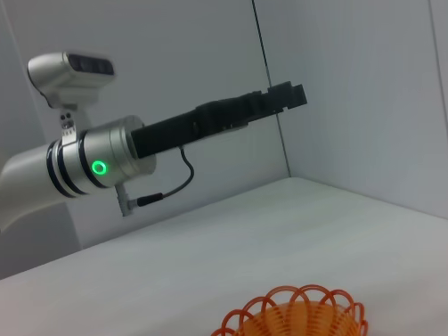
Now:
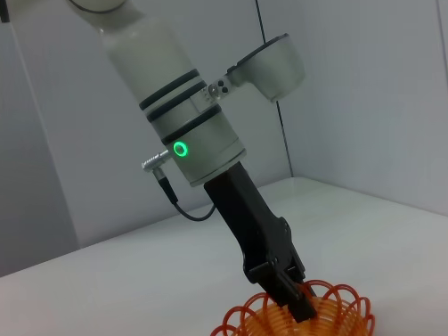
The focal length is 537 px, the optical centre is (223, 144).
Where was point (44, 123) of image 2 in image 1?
[45, 126]
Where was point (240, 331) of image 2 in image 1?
[238, 335]
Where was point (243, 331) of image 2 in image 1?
[241, 335]
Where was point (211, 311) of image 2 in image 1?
[210, 313]
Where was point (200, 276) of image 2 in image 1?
[200, 278]
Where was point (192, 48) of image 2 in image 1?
[190, 51]
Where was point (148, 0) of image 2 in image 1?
[146, 4]
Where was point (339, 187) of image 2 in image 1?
[336, 188]
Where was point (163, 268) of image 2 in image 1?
[163, 270]
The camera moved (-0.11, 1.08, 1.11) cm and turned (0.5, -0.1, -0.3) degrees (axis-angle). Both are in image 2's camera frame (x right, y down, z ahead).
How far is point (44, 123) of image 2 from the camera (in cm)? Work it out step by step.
Match in image 1: (45, 126)
Lens distortion: small
Corrected for the turn = (45, 126) rotated by (-0.5, 0.1, 0.3) degrees = (46, 130)
Disparity in y = 130 - 123 = 7 px, too small to triangulate
Depth ≈ 82.0 cm
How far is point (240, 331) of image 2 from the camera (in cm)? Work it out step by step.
Match in image 1: (238, 335)
Lens distortion: small
Corrected for the turn = (238, 335) rotated by (-0.5, 0.1, 0.3) degrees = (238, 340)
Disparity in y = 340 - 331 = 9 px, too small to triangulate
Depth ≈ 40.5 cm
